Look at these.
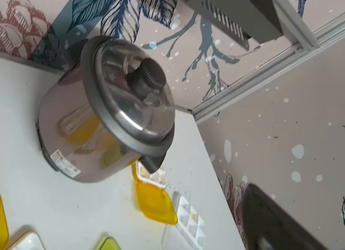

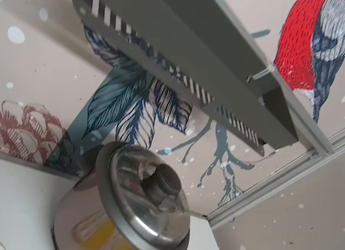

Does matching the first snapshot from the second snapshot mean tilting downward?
yes
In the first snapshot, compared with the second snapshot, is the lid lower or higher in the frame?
higher
